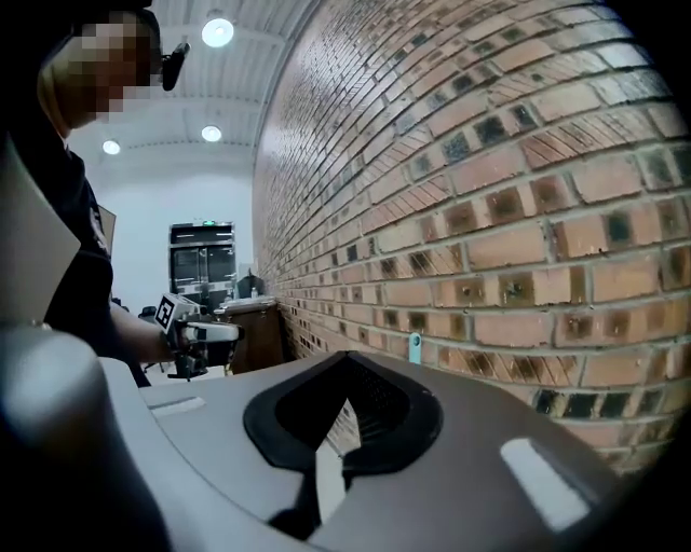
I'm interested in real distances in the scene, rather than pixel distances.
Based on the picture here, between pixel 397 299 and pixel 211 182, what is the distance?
5.67 m

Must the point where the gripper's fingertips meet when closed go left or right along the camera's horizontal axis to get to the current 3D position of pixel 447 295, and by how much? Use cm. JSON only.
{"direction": "right", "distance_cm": 17.7}

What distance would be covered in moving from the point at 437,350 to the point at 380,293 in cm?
17.9

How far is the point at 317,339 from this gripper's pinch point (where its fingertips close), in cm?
71.1

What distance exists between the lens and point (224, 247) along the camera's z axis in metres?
3.73

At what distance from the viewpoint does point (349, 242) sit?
0.48 metres

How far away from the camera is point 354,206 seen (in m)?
0.44

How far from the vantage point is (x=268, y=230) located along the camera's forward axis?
1.68 m

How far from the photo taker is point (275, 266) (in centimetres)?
143.4

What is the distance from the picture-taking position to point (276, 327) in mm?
1085

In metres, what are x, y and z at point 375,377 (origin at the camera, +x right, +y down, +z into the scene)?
(0.015, 0.060, 0.083)

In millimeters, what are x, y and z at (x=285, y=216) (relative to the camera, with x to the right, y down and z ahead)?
(-429, -390, 1041)

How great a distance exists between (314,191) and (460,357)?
72.8 cm

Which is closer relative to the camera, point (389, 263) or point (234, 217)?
point (389, 263)

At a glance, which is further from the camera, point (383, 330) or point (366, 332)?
point (366, 332)

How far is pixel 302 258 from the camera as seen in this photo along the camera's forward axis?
2.664ft

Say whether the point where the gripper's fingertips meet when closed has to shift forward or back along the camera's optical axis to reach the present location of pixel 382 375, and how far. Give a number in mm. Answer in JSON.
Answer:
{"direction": "back", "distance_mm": 27}

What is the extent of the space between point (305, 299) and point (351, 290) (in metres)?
0.44

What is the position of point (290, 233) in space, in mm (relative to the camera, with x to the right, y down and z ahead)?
(-352, -244, 955)

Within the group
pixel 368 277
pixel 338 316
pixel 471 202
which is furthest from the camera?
pixel 338 316

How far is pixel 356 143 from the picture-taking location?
0.40 meters

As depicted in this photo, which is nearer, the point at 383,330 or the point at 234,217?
the point at 383,330

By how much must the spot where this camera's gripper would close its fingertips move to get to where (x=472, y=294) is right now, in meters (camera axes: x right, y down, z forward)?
(0.201, -0.019, 0.113)

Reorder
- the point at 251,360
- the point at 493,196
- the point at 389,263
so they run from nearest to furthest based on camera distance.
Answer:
the point at 493,196 → the point at 389,263 → the point at 251,360

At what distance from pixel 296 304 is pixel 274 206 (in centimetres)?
94.6

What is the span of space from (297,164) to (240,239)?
400.0cm

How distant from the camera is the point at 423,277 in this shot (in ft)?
0.95
